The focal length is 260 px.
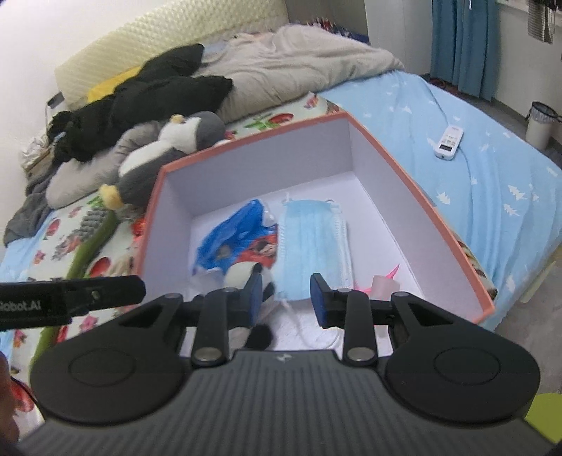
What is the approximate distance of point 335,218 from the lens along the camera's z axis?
0.357m

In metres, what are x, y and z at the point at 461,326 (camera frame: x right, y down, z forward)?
(0.055, 0.034, 0.063)

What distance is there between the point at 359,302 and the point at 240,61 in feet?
3.195

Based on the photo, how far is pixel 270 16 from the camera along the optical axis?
1510 millimetres

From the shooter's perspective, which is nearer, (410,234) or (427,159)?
(410,234)

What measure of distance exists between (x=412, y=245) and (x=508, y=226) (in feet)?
0.634

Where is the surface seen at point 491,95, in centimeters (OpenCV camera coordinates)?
(169.2, -100.9, 144.4)

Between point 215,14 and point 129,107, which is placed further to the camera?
point 215,14

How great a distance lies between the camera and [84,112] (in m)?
0.607

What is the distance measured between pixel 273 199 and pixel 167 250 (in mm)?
195

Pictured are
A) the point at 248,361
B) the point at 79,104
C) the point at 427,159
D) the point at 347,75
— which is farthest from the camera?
the point at 79,104

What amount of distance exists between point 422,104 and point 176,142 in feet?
2.019

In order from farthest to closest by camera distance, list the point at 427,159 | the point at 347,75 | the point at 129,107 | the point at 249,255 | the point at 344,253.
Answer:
the point at 347,75
the point at 129,107
the point at 427,159
the point at 249,255
the point at 344,253

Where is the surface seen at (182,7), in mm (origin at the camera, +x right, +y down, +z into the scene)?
(-720, -1485, 1273)

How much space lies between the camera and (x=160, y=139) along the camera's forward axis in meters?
0.514

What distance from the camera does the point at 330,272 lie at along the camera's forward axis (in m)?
0.298

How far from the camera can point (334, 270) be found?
0.299 m

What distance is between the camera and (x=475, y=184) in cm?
35.6

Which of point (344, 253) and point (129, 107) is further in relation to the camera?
point (129, 107)

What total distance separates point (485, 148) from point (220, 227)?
53.8cm

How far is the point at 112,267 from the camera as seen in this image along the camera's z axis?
41.4cm

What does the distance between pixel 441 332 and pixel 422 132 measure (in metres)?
0.542

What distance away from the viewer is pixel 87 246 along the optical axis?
43.8cm
